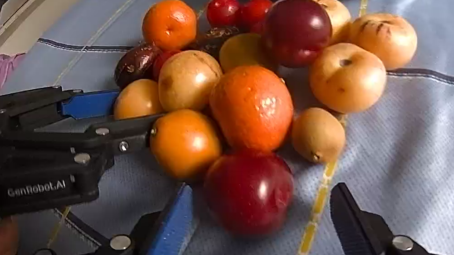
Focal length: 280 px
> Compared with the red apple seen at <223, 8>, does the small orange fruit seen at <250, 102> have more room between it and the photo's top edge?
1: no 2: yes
2
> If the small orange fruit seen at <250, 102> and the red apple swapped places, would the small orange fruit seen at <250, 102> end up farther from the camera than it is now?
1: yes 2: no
1
